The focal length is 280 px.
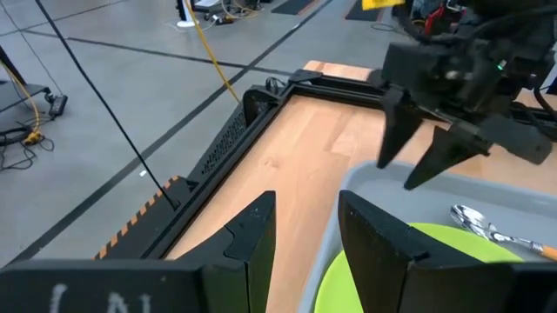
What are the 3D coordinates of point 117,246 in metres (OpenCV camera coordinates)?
(-0.738, 0.393, 1.259)

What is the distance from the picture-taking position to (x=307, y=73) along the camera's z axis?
0.635 meters

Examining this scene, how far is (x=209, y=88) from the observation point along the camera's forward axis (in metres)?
2.479

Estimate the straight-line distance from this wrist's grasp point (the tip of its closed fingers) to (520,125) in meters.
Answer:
0.198

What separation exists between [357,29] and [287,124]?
3.468 m

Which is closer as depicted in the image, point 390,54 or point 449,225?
point 390,54

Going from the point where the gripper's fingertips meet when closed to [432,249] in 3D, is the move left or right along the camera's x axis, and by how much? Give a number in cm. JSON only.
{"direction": "right", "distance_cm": 2.4}

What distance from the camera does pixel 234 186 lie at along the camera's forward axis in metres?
0.412

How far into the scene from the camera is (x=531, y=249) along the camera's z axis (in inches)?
12.76

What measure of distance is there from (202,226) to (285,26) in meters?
3.753

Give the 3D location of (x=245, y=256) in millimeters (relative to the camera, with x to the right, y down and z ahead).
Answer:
(-8, 21, 61)

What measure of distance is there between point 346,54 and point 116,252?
2.681 metres

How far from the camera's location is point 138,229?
1343mm

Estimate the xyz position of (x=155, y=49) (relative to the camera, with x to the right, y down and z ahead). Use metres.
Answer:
(-1.428, -1.257, 3.185)

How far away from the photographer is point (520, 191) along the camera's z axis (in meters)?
0.370

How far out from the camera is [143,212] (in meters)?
1.440

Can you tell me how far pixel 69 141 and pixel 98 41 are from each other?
2.132 metres

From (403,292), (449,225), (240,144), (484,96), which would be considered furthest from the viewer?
(240,144)

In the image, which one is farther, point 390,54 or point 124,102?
point 124,102

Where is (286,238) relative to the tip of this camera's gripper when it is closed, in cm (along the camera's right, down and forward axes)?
(-0.3, 7.8, 23.5)

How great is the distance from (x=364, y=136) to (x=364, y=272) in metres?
0.431

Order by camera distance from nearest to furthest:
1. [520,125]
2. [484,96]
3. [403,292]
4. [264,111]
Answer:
[403,292] < [520,125] < [484,96] < [264,111]

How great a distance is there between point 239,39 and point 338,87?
309.5cm

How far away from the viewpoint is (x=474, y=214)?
36.0 cm

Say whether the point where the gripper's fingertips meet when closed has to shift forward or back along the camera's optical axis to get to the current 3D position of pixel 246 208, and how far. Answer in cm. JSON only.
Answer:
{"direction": "back", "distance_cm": 2.1}

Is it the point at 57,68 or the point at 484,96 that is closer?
the point at 484,96

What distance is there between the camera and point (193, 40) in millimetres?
3367
